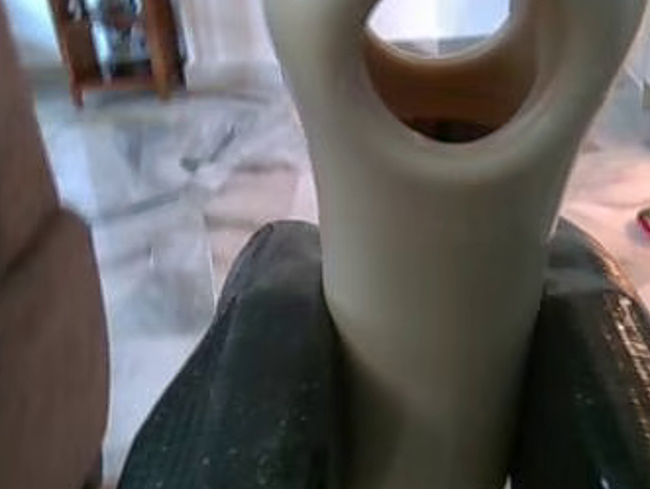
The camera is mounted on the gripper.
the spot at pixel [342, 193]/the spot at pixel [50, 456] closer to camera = The spot at pixel [342, 193]
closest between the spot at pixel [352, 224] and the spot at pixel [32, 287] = The spot at pixel [352, 224]
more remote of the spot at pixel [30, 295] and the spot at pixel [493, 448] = The spot at pixel [30, 295]
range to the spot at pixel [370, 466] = 8.0 centimetres
